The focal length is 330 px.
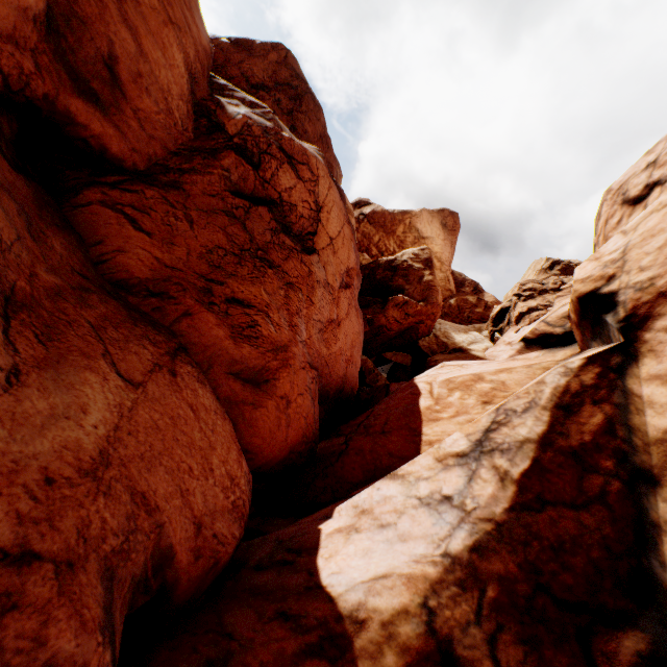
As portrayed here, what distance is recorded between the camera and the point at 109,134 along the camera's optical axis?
979 cm

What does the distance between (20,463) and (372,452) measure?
9263 millimetres

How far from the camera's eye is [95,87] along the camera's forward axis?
9.69 meters

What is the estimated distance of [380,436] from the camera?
1170 centimetres

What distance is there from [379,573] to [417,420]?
655 cm

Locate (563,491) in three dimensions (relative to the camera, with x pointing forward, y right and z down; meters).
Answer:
(5.82, 4.01, 2.76)

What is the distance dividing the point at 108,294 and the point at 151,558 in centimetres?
552

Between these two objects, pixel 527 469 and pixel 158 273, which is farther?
pixel 158 273

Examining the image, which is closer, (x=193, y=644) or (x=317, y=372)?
(x=193, y=644)

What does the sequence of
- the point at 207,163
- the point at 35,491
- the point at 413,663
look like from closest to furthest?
the point at 35,491 < the point at 413,663 < the point at 207,163

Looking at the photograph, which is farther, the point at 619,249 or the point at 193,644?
the point at 619,249

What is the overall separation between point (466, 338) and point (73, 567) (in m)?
39.2

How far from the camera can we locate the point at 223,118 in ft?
47.2

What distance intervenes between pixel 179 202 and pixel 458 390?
459 inches

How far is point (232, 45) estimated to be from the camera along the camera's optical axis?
108 ft

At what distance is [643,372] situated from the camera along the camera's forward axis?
20.5ft

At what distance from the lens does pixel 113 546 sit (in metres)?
4.18

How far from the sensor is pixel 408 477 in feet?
23.9

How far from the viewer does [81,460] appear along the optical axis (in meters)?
4.35

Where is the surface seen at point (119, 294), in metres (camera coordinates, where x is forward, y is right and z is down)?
(7.90, -5.07, -0.93)

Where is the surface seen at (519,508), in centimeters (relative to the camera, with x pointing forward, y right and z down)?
(580, 323, 303)

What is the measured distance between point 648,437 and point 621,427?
14.6 inches

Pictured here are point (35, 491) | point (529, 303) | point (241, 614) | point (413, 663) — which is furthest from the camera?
point (529, 303)
